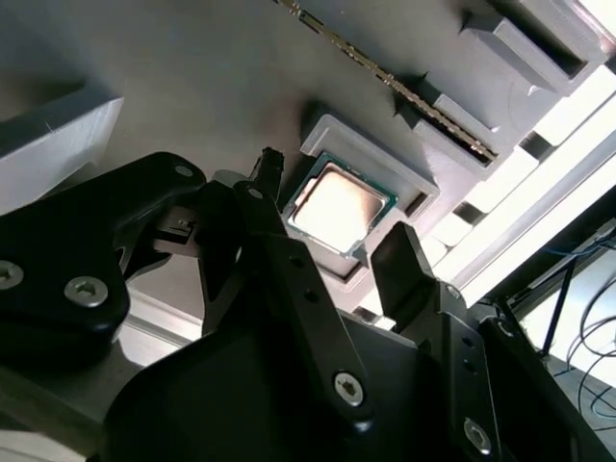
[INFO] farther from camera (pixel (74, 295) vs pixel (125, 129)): pixel (125, 129)
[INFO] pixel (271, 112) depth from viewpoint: 15 centimeters
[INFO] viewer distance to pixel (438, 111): 13 centimeters
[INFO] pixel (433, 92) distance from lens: 13 centimeters
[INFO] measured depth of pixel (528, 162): 17 centimeters
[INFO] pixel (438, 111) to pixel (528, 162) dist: 7 centimeters
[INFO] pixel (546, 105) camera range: 15 centimeters
